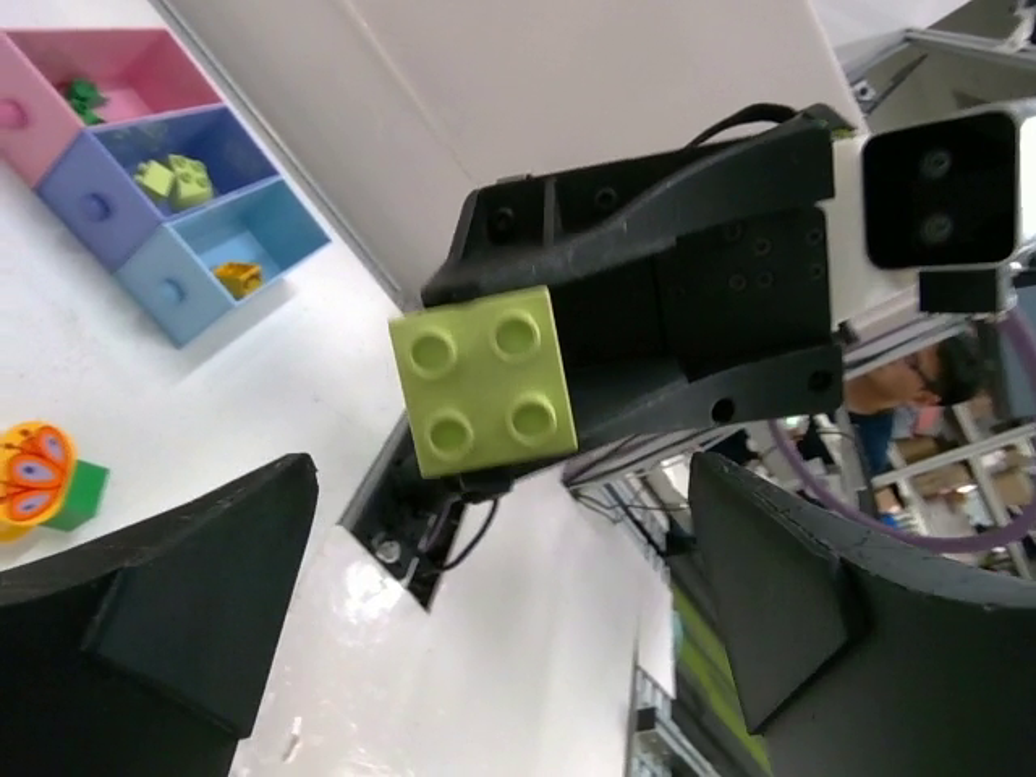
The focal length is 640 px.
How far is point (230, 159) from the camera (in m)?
0.59
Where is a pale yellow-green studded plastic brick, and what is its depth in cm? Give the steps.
Pixel: (479, 368)
Edges: (467, 303), (500, 465)
Apparent size = √((500 - 467)² + (465 - 303)²) = 165 px
Actual size ≈ 3.4 cm
Distance from the camera = focal length · actual size / apparent size = 640 · 3.4 / 165 = 13.2 cm
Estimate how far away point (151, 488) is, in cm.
43.6
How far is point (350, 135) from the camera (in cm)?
77.1
